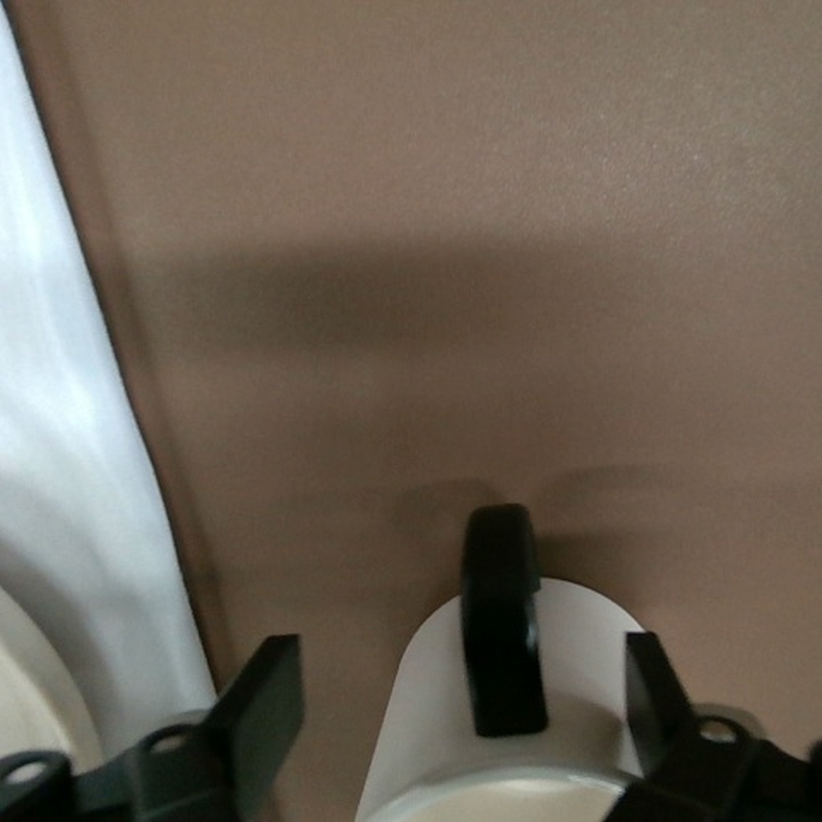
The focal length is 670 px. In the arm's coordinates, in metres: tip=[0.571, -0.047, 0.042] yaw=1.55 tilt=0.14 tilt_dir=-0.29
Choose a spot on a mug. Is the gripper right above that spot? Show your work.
Mug: pixel (588, 687)
Where the gripper would land: (462, 654)
Offset right in the picture ~ 0.031 m
Offset up in the picture ~ -0.001 m
Picture right, in the arm's axes = (cos(yaw), sin(yaw)) = (cos(1.55), sin(1.55)) = (0.021, 1.000)
Picture up, in the arm's axes = (-sin(yaw), cos(yaw)) = (-1.000, 0.021)
Move = offset right * picture right + offset up * picture up = 0.031 * (0.021, 1.000) + (-0.001) * (-1.000, 0.021) = (0.002, 0.031) m
New position = tip + move = (0.571, -0.047) + (0.002, 0.031) = (0.573, -0.016) m
Length of the move = sqrt(0.002**2 + 0.031**2) = 0.031 m
Lined up (within 0.02 m)? 0.031 >= 0.02, so no
